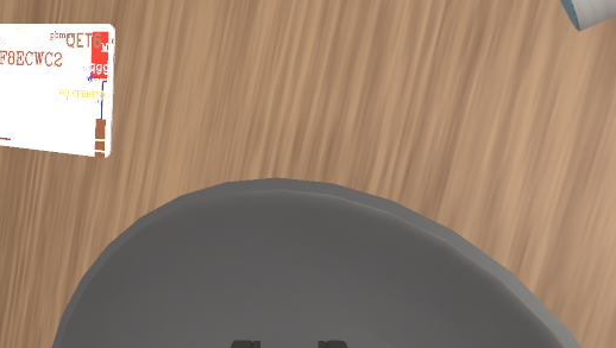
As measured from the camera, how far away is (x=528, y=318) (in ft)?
0.483

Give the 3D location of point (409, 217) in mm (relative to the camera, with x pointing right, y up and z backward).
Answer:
(24, -11, -141)

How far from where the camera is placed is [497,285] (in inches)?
5.83

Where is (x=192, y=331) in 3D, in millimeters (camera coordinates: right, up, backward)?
(-43, -58, -212)

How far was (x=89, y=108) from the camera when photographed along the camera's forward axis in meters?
0.237

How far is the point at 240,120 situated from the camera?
0.212 metres

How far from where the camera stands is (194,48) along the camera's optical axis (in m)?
0.217

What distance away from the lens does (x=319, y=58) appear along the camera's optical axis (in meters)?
0.199

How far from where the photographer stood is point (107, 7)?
0.758 feet

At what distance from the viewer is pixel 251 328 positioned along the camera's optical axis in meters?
0.211
